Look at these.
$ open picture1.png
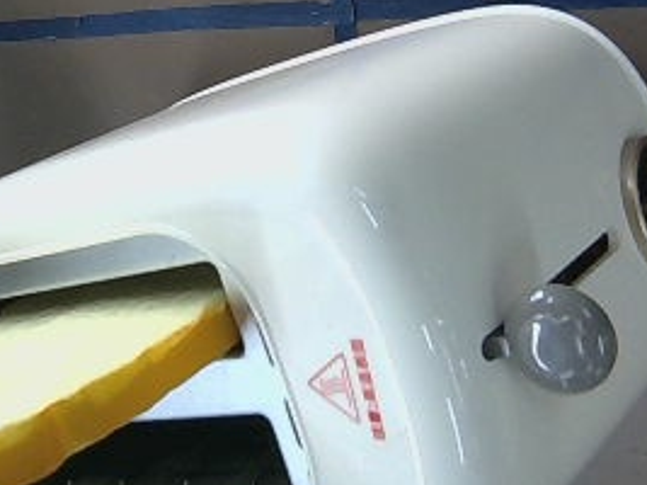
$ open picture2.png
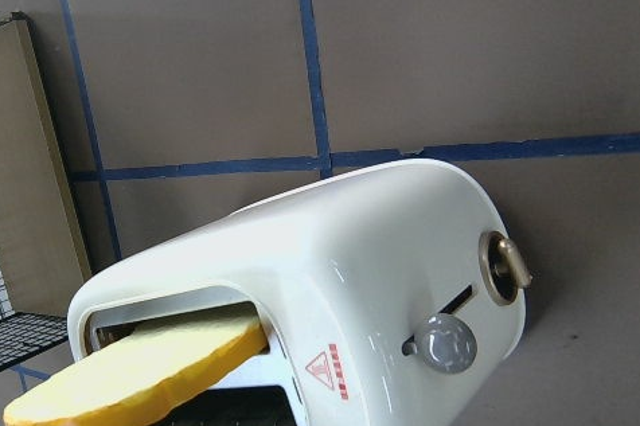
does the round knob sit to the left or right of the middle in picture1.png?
right
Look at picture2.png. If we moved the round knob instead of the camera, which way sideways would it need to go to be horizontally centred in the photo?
left
